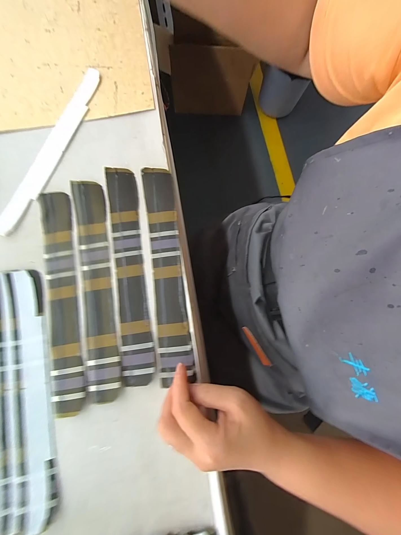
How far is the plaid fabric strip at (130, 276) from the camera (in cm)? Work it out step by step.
Edge pixels: (122, 169), (140, 385)
True size ≈ 26.3 cm
Size in the image = √((140 - 122)² + (385 - 169)²) = 217 px
Focal length ≈ 210 px
Distance from the camera = focal length × true size / size in the image = 210 × 26.3 / 217 = 25.5 cm
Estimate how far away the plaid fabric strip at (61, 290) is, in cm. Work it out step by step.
Edge pixels: (54, 192), (71, 414)
True size ≈ 26.5 cm
Size in the image = √((71 - 54)² + (414 - 192)²) = 223 px
Distance from the camera = focal length × true size / size in the image = 210 × 26.5 / 223 = 25.0 cm
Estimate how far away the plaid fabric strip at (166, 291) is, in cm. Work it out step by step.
Edge pixels: (146, 167), (171, 381)
True size ≈ 25.9 cm
Size in the image = √((171 - 146)² + (381 - 167)²) = 215 px
Distance from the camera = focal length × true size / size in the image = 210 × 25.9 / 215 = 25.3 cm
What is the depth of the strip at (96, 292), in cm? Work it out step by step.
Edge pixels: (86, 181), (106, 402)
True size ≈ 26.3 cm
Size in the image = √((106 - 86)² + (402 - 181)²) = 222 px
Distance from the camera = focal length × true size / size in the image = 210 × 26.3 / 222 = 24.9 cm
